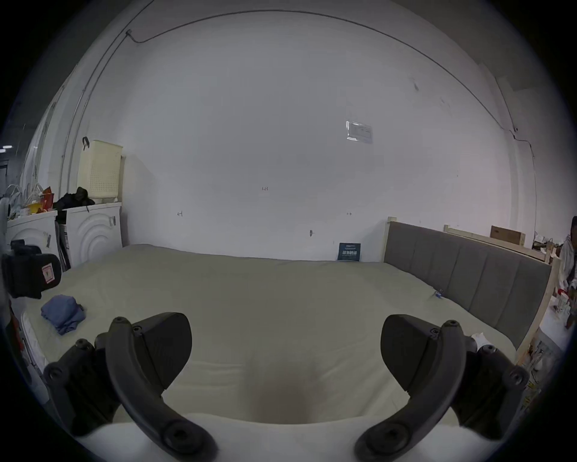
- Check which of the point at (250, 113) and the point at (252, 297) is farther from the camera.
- the point at (250, 113)
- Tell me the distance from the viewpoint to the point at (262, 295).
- 0.653 m
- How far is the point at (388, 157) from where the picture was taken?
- 1.139 m
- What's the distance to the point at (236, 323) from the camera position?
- 0.463 m
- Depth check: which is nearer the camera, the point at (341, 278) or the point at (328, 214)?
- the point at (341, 278)
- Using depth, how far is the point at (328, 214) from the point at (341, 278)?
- 0.493 m
